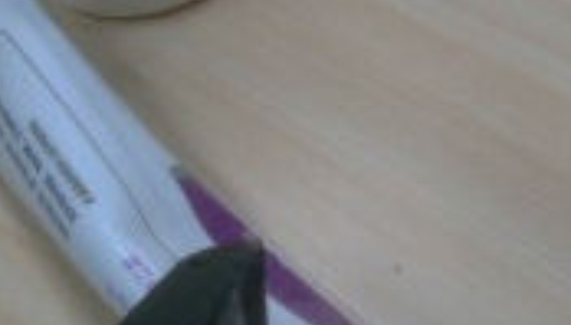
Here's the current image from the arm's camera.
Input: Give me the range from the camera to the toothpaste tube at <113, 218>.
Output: 145 millimeters
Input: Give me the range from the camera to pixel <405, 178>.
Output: 177 millimeters
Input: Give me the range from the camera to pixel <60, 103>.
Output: 169 millimeters
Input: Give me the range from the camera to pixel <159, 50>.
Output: 224 millimeters
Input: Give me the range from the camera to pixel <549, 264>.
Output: 154 millimeters
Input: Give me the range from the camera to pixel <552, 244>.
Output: 157 millimeters
